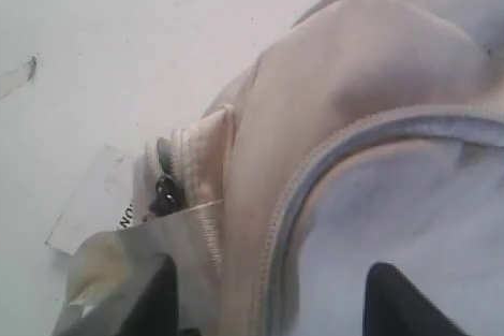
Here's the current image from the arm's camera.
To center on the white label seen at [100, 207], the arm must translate left.
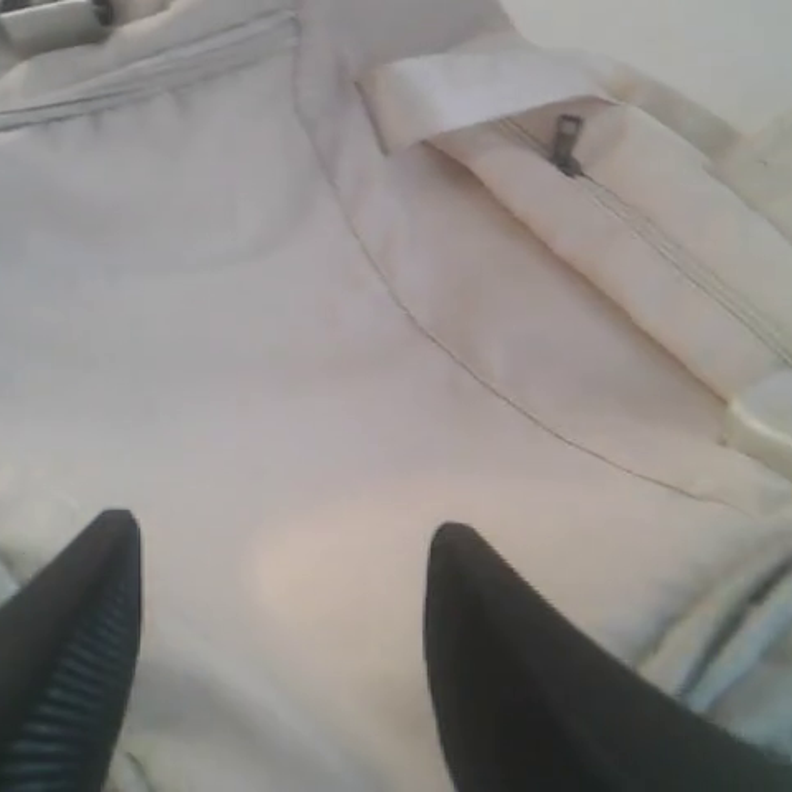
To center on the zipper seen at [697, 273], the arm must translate right.
